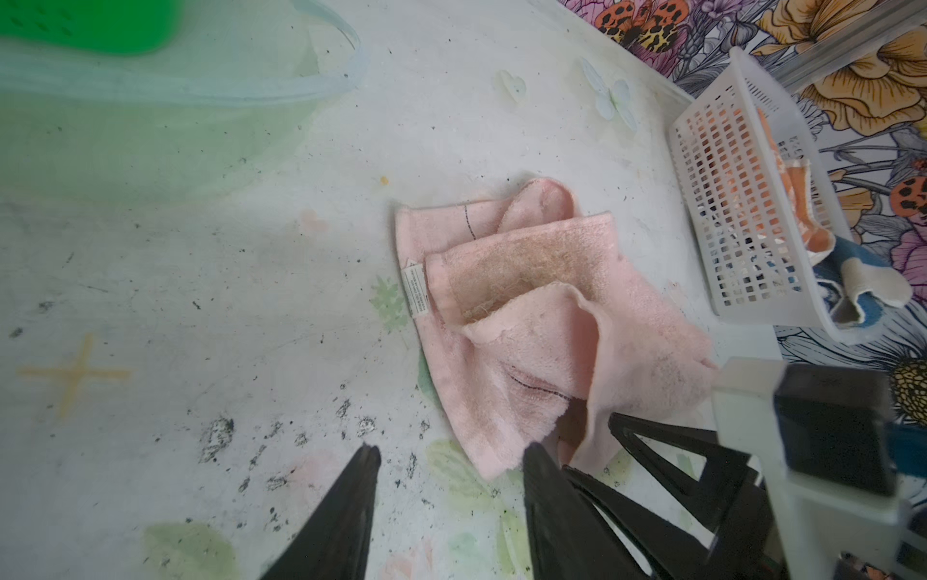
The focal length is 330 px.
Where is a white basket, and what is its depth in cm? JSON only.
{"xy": [754, 256], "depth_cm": 38.5}
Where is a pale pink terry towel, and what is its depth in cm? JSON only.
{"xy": [548, 331], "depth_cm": 21.1}
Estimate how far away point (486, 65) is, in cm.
32.2
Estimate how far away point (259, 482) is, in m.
0.157
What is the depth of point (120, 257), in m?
0.152
